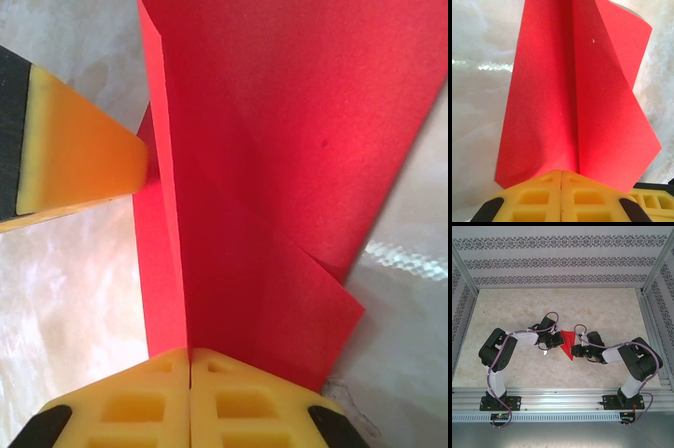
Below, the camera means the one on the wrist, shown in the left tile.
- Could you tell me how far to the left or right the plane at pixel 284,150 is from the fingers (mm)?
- Just about 23 mm right.
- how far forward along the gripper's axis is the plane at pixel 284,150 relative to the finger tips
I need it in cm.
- That'd be 2.4 cm.
